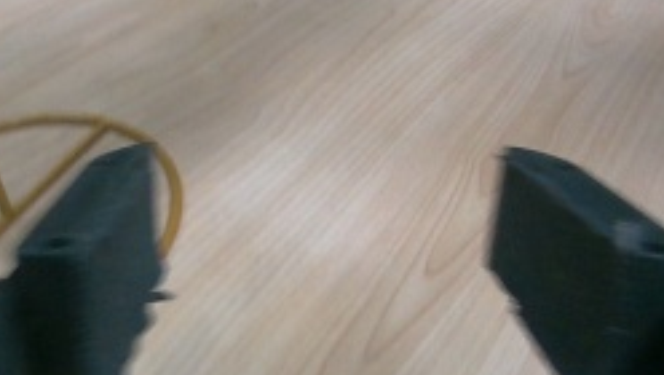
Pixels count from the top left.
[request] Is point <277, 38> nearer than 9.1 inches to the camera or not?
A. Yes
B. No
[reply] B
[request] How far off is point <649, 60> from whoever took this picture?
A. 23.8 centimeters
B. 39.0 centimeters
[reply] B
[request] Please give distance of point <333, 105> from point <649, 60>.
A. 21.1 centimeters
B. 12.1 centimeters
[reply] A
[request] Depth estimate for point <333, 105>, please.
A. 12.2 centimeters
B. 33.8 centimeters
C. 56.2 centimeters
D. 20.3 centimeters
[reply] B
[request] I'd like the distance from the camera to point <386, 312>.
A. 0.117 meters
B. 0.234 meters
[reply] B
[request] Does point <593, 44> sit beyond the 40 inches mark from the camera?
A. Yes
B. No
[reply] B
